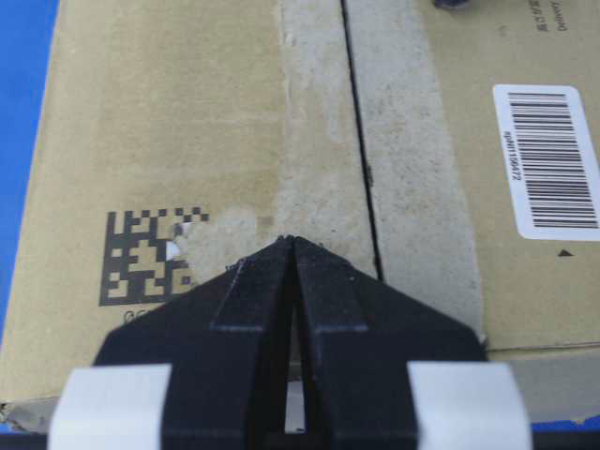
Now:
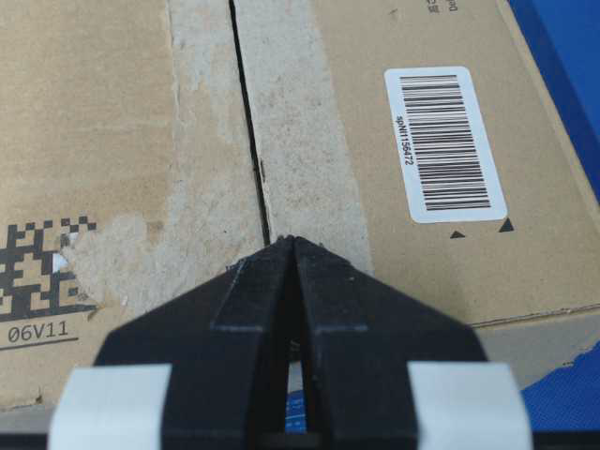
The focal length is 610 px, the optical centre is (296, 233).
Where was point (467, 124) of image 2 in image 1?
[575, 143]
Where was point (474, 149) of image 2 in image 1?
[582, 169]
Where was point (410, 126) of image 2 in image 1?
[518, 141]
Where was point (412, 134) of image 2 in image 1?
[519, 150]
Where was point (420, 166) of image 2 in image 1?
[528, 182]
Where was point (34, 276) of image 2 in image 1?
[148, 262]
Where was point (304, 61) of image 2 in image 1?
[413, 70]
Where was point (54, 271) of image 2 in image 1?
[168, 259]
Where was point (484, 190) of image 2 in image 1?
[591, 211]
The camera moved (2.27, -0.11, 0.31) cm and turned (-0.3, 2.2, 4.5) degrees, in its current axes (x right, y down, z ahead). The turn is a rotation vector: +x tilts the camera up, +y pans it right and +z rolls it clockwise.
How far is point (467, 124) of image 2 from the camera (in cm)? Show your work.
Same point in image 1: (575, 143)
Lens distortion: small
Without the rotation = (575, 143) rotated by (0.3, -2.2, -4.5) degrees = (540, 121)
Parallax in x = 540 - 467 = 73 px
Pixels from centre = 540 - 296 = 244 px
Depth = (focal length * move right - pixels from centre * move ahead) / parallax = (610 * 2.27 - 244 * 0.31) / 73 = (1384.7 - 75.64) / 73 = 1309.06 / 73 = 17.9 cm
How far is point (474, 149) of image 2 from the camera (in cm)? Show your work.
Same point in image 1: (582, 169)
Lens distortion: small
Without the rotation = (582, 169) rotated by (0.3, -2.2, -4.5) degrees = (548, 146)
Parallax in x = 548 - 474 = 74 px
Pixels from centre = 548 - 296 = 252 px
Depth = (focal length * move right - pixels from centre * move ahead) / parallax = (610 * 2.27 - 252 * 0.31) / 74 = (1384.7 - 78.12) / 74 = 1306.58 / 74 = 17.7 cm
